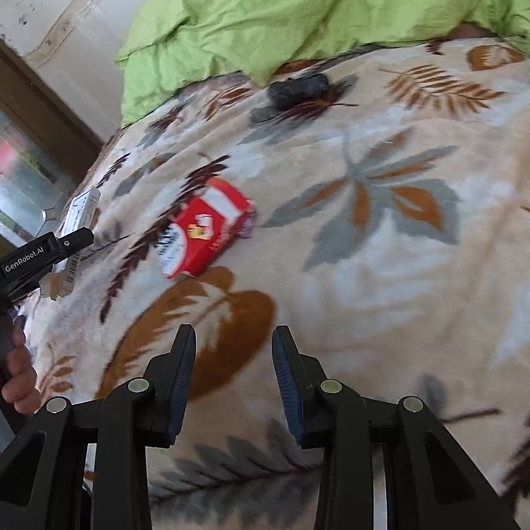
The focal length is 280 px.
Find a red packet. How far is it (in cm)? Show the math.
Position in the image: (192, 241)
Edges: (165, 275), (239, 190)
Span in pixels = √((239 - 165)² + (275 - 190)²) = 113 px
Real span ≈ 9.3 cm
Distance = focal length × real span / span in pixels = 280 × 9.3 / 113 = 23.0 cm
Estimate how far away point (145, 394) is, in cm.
7.4
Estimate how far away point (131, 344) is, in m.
0.224
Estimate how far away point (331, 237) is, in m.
0.191
